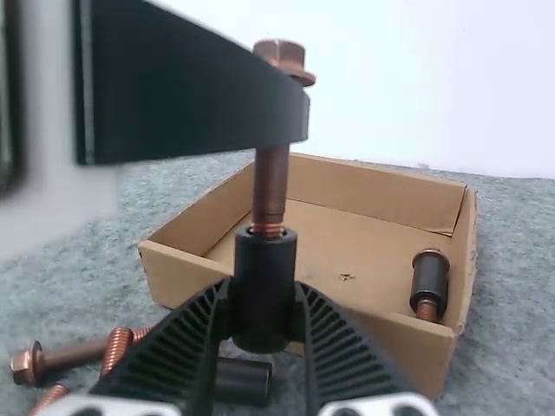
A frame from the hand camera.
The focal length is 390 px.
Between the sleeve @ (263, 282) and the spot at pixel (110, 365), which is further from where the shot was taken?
The spot at pixel (110, 365).
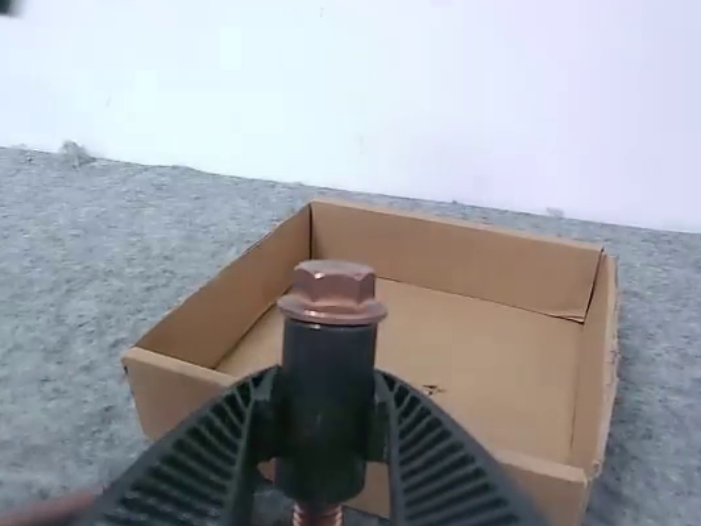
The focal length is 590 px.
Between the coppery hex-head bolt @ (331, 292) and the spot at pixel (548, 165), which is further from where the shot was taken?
The spot at pixel (548, 165).
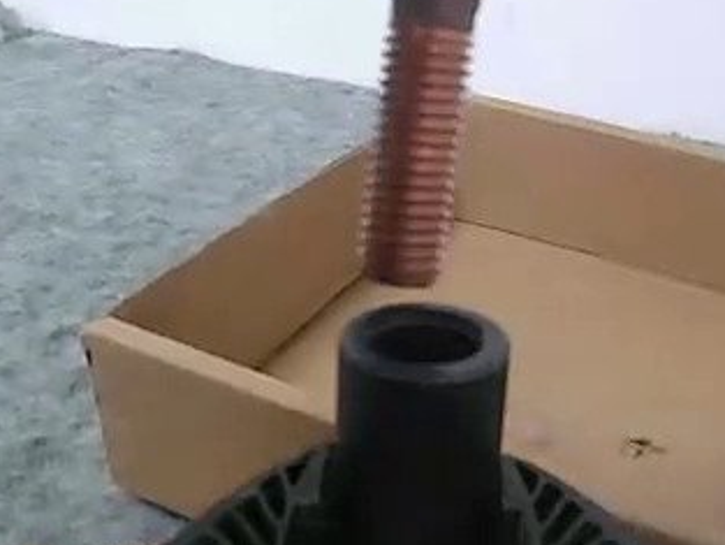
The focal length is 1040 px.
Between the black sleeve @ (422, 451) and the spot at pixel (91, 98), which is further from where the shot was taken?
The spot at pixel (91, 98).
